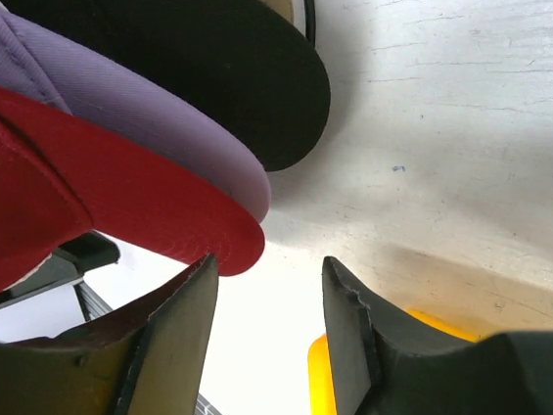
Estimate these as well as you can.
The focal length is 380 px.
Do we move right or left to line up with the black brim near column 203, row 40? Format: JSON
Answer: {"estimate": "left"}
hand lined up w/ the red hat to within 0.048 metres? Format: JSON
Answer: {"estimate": false}
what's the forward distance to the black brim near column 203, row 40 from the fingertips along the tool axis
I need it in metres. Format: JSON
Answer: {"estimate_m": 0.044}
